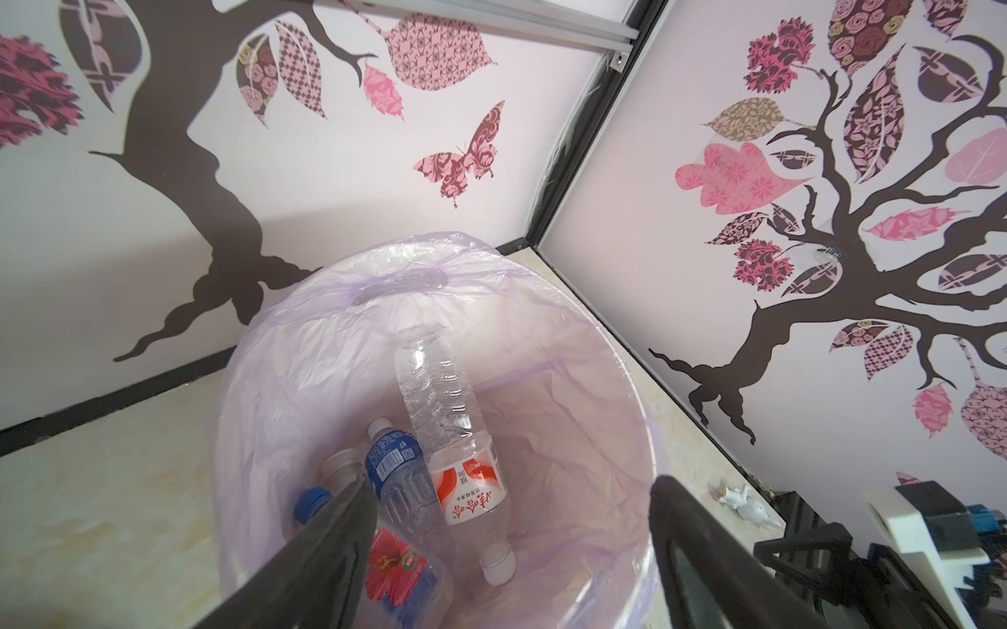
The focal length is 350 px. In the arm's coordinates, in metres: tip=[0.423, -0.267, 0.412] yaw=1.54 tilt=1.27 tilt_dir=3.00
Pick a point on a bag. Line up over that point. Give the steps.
Bag: pixel (545, 327)
Going straight down, the gripper lands at: (395, 614)
Offset right in the picture ≈ 0.085 m
Offset up in the picture ≈ 0.190 m
Picture right, in the arm's axes = (cos(yaw), sin(yaw)) = (cos(1.54), sin(1.54)) = (0.031, 1.000)
Picture up, in the arm's axes = (-sin(yaw), cos(yaw)) = (-1.000, 0.031)
Move = offset right × picture right + offset up × picture up = 0.085 × (0.031, 1.000) + 0.190 × (-1.000, 0.031) = (-0.187, 0.091) m
New position = tip + move = (0.423, -0.267) + (-0.187, 0.091) = (0.236, -0.176) m
Length of the move = √((-0.187)² + 0.091²) = 0.208 m
Lined up already (within 0.02 m)? 0.208 ≥ 0.02, so no
